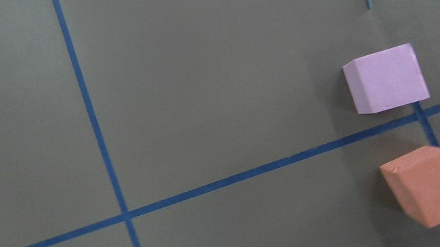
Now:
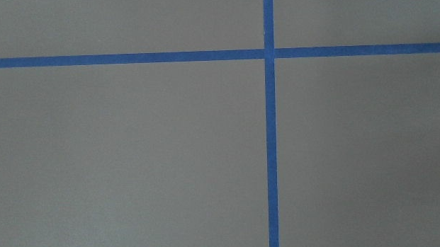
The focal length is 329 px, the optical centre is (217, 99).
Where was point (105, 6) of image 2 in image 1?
[11, 213]
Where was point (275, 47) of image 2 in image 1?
[129, 210]
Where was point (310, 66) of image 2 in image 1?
[154, 216]
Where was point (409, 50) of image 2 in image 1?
[218, 185]
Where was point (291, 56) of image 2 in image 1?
[139, 213]
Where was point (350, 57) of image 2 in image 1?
[179, 202]
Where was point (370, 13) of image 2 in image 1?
[182, 167]
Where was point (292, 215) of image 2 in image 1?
out of view
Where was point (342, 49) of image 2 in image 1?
[172, 198]
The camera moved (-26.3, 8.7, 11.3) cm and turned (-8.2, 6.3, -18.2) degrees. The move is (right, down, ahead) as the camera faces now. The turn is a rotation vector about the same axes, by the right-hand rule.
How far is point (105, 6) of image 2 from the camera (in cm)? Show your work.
In image 1: (11, 213)
Lens distortion: small
Corrected for the turn = (11, 213) rotated by (8.2, -6.3, 18.2) degrees = (-57, 92)
Parallax in x = -57 - 105 = -162 px
Pixels from centre = -57 - 217 = -274 px
Depth = (focal length * move right - pixels from centre * move ahead) / parallax = (329 * (-26.3) - (-274) * 11.3) / (-162) = (-8652.7 - (-3096.2)) / (-162) = -5556.5 / (-162) = 34.3 cm
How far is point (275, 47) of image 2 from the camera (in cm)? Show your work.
In image 1: (129, 210)
Lens distortion: small
Corrected for the turn = (129, 210) rotated by (8.2, -6.3, 18.2) degrees = (69, 125)
Parallax in x = 69 - 275 = -206 px
Pixels from centre = 69 - 217 = -148 px
Depth = (focal length * move right - pixels from centre * move ahead) / parallax = (329 * (-26.3) - (-148) * 11.3) / (-206) = (-8652.7 - (-1672.4)) / (-206) = -6980.3 / (-206) = 33.9 cm
